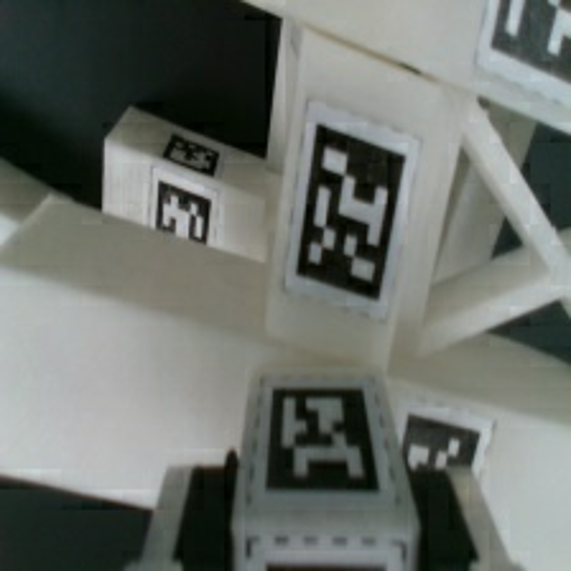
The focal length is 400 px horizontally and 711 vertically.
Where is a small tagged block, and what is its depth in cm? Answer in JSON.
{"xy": [322, 477], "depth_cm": 6.6}
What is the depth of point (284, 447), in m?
0.070
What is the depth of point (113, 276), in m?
0.099
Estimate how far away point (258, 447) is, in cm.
7.0
